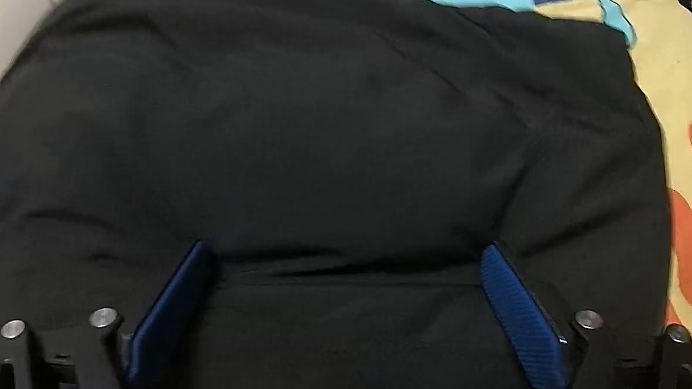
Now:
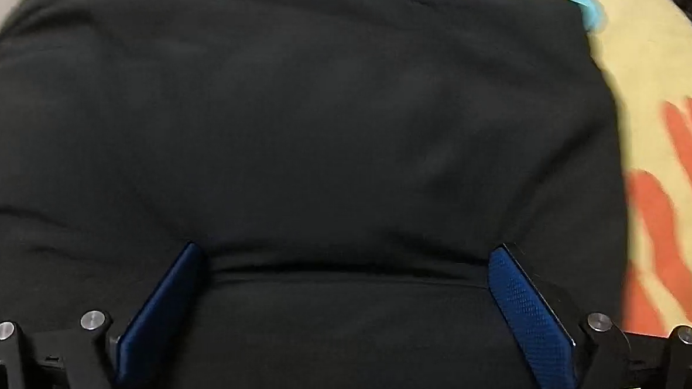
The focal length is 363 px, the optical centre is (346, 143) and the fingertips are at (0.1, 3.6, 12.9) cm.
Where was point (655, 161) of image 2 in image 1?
[683, 181]
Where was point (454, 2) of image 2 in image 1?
[504, 25]
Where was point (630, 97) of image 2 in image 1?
[661, 118]
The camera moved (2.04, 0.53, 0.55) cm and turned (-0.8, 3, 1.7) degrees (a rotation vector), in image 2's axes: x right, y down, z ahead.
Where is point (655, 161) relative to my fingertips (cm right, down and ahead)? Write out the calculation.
In image 1: (683, 181)
Lens distortion: too large to triangulate
Depth: about 19.0 cm
Right of the camera: about 22.4 cm
Down from the camera: about 1.3 cm
From the fingertips = (right, down, depth) - fingertips = (22.4, 1.3, 19.0) - (0.1, 3.6, 12.9) = (22.3, -2.3, 6.1) cm
Would the fingertips close on that exact spot? no
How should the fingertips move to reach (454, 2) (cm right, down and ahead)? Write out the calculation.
In image 1: (504, 25)
Lens distortion: too large to triangulate
Depth: about 14.8 cm
Right of the camera: about 4.8 cm
Down from the camera: about -6.3 cm
From the fingertips = (right, down, depth) - fingertips = (4.8, -6.3, 14.8) - (0.1, 3.6, 12.9) = (4.7, -9.9, 1.9) cm
Would the fingertips close on that exact spot? no
